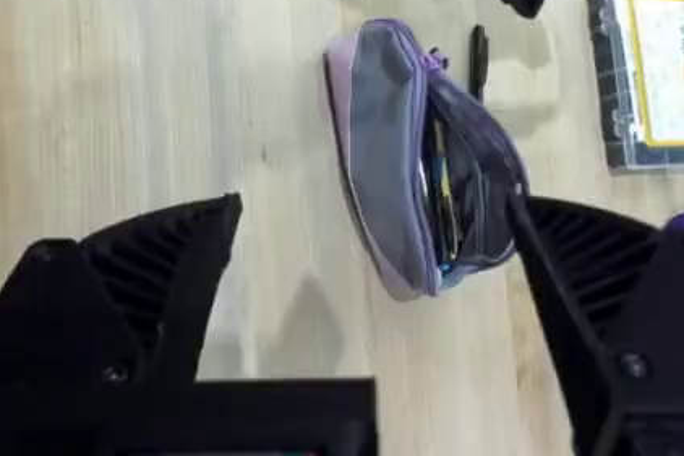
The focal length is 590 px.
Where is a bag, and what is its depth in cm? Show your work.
Location: (406, 187)
Edges: (361, 26), (476, 272)
Span in pixels = √((476 - 361)² + (272 - 26)²) = 272 px
True span ≈ 21.4 cm
Depth = focal length × true span / span in pixels = 590 × 21.4 / 272 = 46.4 cm
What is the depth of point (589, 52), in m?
0.61
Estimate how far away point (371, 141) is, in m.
0.45
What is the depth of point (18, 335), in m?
0.11
